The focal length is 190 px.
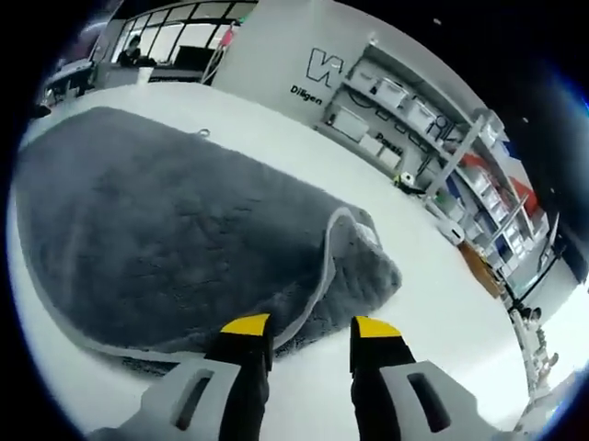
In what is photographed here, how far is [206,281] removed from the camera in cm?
12.6

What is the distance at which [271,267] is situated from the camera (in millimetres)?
165

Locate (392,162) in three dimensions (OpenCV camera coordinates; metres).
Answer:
(1.044, -0.806, 2.080)

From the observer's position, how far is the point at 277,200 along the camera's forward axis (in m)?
0.239

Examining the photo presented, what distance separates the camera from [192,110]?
37.9 centimetres

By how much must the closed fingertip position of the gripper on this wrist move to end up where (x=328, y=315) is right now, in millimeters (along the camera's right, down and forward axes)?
(8, 18, 24)

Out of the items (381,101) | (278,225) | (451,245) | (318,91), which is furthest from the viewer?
(318,91)

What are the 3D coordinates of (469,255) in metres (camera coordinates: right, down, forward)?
(0.757, 0.124, 0.655)

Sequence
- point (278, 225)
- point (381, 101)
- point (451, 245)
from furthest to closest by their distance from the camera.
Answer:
point (381, 101) → point (451, 245) → point (278, 225)

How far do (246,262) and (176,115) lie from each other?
41.3 cm

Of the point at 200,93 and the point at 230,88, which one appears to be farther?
the point at 230,88

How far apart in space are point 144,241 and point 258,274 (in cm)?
9.9

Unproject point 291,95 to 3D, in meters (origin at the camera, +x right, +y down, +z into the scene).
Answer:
(-0.188, -1.764, 2.113)

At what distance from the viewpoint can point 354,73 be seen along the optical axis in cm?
150.4

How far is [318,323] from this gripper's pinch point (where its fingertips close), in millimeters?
25

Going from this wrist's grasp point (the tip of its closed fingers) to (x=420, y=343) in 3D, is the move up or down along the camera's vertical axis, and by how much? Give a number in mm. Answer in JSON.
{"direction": "down", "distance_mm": 85}

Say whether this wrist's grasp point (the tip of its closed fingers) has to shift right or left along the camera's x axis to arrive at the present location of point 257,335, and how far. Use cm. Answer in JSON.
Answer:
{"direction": "left", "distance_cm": 3.4}

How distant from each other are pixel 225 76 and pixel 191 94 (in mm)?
2265

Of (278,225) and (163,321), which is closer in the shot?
(163,321)

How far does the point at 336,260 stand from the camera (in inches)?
7.98

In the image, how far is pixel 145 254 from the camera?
0.349ft

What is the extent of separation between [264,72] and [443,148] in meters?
2.644

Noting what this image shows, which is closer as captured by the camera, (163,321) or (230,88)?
(163,321)

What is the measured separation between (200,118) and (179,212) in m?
0.353

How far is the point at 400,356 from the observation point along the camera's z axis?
0.214 ft

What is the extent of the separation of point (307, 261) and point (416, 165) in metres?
1.711

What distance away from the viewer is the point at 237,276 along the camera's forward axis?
144mm
